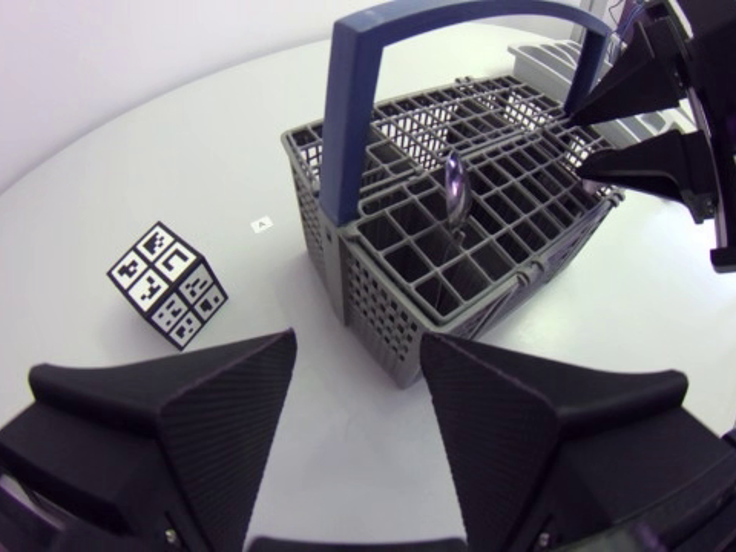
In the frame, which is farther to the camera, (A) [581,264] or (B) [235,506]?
(A) [581,264]

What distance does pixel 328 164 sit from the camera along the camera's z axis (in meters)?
0.133

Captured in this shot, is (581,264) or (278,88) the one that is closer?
(581,264)

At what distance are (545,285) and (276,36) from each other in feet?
1.939

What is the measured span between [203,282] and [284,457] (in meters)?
0.133

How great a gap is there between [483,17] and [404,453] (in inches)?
9.64

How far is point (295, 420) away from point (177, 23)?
0.574 m

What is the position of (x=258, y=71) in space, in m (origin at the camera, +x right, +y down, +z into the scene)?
(-0.177, -0.329, 0.471)

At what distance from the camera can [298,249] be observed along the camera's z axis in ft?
0.959

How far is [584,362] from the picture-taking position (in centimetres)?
24.4

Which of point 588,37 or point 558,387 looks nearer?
point 558,387

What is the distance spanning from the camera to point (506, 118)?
8.30 inches

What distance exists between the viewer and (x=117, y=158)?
35.8cm

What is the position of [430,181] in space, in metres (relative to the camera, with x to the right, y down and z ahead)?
(0.032, -0.049, 0.174)

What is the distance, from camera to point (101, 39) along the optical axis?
1.019ft

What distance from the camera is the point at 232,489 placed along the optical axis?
0.211 ft

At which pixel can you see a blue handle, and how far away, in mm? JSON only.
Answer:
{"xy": [359, 92], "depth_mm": 102}

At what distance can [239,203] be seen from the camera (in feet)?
1.046
